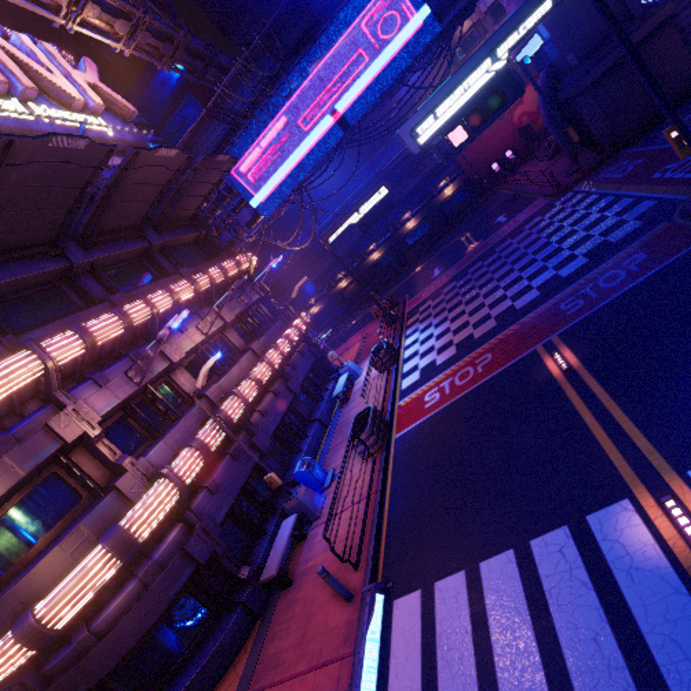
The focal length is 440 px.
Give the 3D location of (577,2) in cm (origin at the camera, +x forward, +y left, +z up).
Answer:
(2371, -1114, 1654)

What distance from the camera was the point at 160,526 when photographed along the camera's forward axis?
10.6m

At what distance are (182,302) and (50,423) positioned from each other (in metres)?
8.05

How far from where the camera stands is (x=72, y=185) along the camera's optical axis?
42.6ft

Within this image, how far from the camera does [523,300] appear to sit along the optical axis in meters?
17.5

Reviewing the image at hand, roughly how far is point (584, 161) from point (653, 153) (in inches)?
201

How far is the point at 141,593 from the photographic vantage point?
402 inches

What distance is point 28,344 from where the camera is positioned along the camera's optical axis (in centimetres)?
1043

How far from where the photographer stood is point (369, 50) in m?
25.4

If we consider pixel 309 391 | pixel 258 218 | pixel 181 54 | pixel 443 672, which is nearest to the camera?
pixel 443 672

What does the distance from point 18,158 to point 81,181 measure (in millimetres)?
2898

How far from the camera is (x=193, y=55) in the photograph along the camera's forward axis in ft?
116

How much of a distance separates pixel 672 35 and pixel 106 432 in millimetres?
30279

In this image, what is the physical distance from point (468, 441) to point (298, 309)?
45.4 metres

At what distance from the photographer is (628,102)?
80.0 ft

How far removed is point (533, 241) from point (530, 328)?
9.49 m

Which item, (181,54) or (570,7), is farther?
(181,54)

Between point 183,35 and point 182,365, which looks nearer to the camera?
point 182,365

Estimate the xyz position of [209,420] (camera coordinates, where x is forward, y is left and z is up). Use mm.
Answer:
(14233, 4546, -2542)

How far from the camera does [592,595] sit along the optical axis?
641 cm

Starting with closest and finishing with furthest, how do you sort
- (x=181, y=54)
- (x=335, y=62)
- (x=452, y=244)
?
1. (x=335, y=62)
2. (x=181, y=54)
3. (x=452, y=244)

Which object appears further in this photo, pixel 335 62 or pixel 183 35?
pixel 183 35

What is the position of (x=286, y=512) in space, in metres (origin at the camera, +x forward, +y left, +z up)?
(14.30, 1.99, -5.66)
